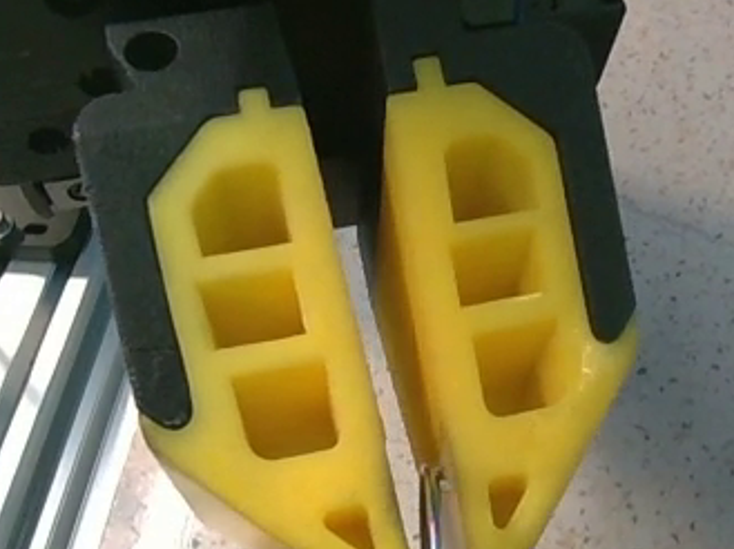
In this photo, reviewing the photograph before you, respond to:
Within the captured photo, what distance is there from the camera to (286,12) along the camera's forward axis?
0.392 feet

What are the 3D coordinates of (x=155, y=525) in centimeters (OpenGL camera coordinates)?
(-7.4, -8.8, -30.9)

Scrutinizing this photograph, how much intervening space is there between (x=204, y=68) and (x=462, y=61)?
0.105ft

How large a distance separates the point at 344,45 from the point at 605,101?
0.329 meters

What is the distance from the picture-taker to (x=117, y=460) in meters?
0.328

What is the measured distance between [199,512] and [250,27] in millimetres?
60

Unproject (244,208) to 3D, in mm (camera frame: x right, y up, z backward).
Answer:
(-15, 8, -108)

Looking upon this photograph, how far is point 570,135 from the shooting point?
0.109 meters

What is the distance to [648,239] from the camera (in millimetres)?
371

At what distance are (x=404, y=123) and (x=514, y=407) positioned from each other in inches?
1.53

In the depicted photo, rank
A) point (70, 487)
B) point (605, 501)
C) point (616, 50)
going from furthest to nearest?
point (616, 50)
point (70, 487)
point (605, 501)

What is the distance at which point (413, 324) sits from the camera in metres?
0.108

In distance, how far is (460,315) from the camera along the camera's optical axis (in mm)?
104

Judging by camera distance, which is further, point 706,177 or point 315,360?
point 706,177

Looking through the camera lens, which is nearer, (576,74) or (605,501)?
(576,74)

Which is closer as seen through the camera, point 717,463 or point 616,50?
point 717,463

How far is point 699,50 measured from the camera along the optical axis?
44.6 cm

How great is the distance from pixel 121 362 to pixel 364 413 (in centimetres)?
27.4

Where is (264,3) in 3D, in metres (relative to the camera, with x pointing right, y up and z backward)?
(-0.013, 0.036, -0.117)

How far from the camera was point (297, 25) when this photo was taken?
121mm

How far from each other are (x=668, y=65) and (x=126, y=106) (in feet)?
1.276

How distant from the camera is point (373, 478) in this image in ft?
0.321

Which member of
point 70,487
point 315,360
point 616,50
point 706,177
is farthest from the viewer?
point 616,50
